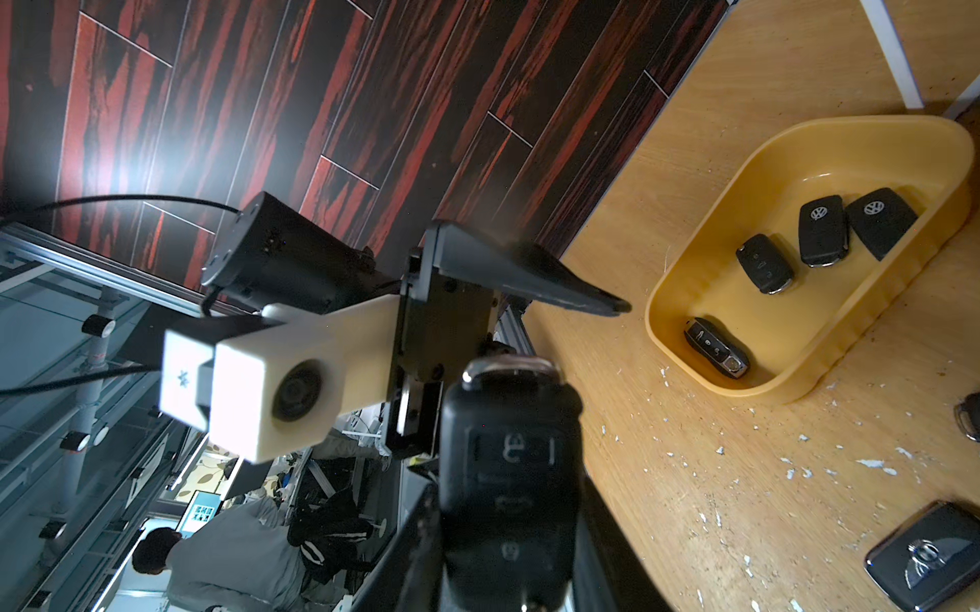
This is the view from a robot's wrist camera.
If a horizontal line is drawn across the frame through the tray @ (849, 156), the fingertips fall below it.
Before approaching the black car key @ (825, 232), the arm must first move 303 mm right and 1 mm up.
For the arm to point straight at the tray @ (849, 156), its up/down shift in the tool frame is 60 mm up.
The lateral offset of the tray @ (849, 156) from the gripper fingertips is 328 mm right.
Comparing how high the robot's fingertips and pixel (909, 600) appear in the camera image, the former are higher.
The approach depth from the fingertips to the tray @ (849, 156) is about 284 mm.
